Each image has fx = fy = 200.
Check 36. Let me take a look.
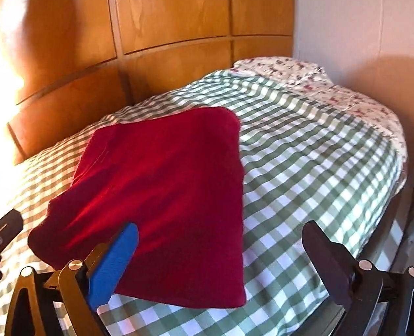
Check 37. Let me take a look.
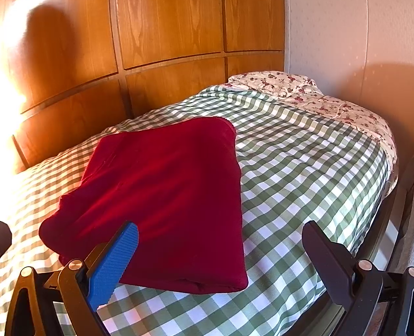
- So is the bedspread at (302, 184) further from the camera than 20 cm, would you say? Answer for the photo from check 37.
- yes
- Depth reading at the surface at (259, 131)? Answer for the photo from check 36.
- Approximately 37.1 cm.
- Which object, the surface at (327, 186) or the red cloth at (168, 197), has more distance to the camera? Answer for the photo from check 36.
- My answer is the surface at (327, 186).
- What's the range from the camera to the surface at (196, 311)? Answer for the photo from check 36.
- Around 15.4 cm.
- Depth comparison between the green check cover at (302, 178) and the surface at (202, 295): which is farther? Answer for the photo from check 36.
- The green check cover at (302, 178) is more distant.
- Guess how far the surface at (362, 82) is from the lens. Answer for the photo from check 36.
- About 55.7 cm from the camera.
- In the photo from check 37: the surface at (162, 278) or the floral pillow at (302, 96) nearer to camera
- The surface at (162, 278), by the look of it.
